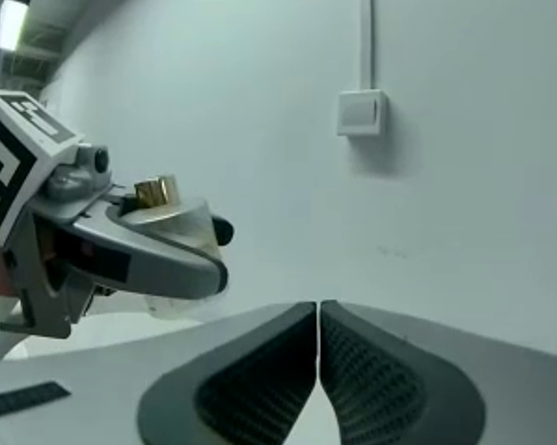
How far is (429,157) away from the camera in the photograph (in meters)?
0.443

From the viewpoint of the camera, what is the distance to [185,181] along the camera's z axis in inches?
35.01

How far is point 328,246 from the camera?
23.52 inches

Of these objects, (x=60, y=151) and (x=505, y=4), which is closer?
(x=60, y=151)

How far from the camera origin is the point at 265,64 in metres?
0.637

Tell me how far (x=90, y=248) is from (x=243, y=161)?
0.597 m

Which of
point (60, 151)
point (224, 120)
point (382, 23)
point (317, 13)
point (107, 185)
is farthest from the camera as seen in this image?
point (224, 120)

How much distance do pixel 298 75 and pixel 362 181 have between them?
28.9cm

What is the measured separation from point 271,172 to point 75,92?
1.975m

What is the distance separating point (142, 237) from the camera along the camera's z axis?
16.0 centimetres

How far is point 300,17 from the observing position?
1.821 ft

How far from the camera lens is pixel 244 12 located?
2.166 feet

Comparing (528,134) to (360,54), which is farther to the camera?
(360,54)

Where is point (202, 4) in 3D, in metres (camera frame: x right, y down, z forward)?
(-0.284, -0.723, 0.774)

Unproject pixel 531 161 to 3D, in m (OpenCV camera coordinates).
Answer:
(0.402, -0.082, 0.337)

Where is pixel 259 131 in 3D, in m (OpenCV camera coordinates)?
(-0.049, -0.225, 0.674)

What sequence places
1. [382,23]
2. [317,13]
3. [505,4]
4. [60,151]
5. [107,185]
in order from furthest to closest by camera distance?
[317,13], [382,23], [505,4], [107,185], [60,151]

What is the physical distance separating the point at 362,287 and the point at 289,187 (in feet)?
0.887

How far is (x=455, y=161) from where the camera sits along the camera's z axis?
0.416 metres

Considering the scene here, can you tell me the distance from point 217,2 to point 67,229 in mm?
912

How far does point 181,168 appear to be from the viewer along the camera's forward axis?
0.894 meters

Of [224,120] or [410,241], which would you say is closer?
[410,241]

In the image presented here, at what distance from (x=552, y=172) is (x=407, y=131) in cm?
26.1
